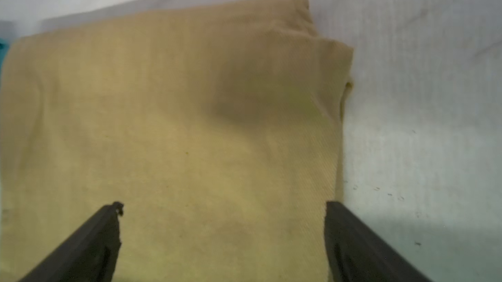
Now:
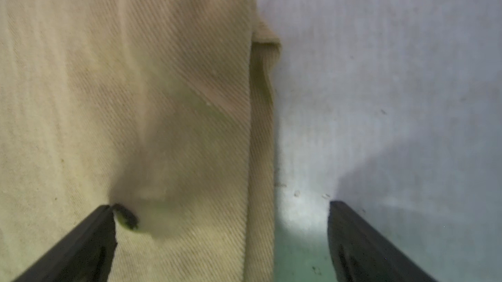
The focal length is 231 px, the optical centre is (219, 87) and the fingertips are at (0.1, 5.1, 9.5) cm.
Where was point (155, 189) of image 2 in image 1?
[274, 174]
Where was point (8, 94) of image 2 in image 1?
[130, 103]
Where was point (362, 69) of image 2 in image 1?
[399, 104]
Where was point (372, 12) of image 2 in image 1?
[405, 71]
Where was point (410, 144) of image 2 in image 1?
[431, 152]
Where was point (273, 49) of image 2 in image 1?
[346, 87]
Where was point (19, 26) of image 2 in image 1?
[159, 53]
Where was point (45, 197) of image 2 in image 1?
[152, 187]
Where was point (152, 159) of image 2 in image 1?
[277, 150]
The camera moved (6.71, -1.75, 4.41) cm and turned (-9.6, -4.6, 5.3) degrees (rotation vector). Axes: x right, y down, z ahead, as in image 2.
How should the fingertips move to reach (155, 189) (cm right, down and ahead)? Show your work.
Same point in image 1: (274, 174)
Lens distortion: small
Without the rotation = (274, 174) rotated by (9.6, 4.6, -5.3) degrees = (297, 128)
Disparity in x = 297 − 155 = 142 px
Pixels from centre = 297 − 219 = 78 px
Depth = (focal length × move right − pixels from centre × move ahead) ÷ disparity = (231 × 6.71 − 78 × 4.41) ÷ 142 = (1550.01 − 343.98) ÷ 142 = 1206.03 ÷ 142 = 8.5 cm
Right of the camera ≈ -2.3 cm
Down from the camera ≈ 3.5 cm
From the fingertips = (right, down, depth) − fingertips = (-2.3, 3.5, 8.5) − (0.1, 5.1, 9.5) = (-2.4, -1.6, -1.0) cm
Between the fingers? no
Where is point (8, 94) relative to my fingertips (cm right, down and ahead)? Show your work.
Same point in image 1: (130, 103)
Lens distortion: small
Without the rotation = (130, 103) rotated by (9.6, 4.6, -5.3) degrees = (151, 71)
Disparity in x = 151 − 8 = 143 px
Pixels from centre = 151 − 219 = -68 px
Depth = (focal length × move right − pixels from centre × move ahead) ÷ disparity = (231 × 6.71 − (-68) × 4.41) ÷ 143 = (1550.01 − (-299.88)) ÷ 143 = 1849.89 ÷ 143 = 12.9 cm
Right of the camera = (x − centre x) × depth ÷ focal length = (8 − 219) × 12.9 ÷ 231 = -11.8 cm
Down from the camera = (y − centre y) × depth ÷ focal length = (94 − 87) × 12.9 ÷ 231 = 0.4 cm
From the fingertips = (right, down, depth) − fingertips = (-11.8, 0.4, 12.9) − (0.1, 5.1, 9.5) = (-11.9, -4.7, 3.4) cm
Between the fingers? no
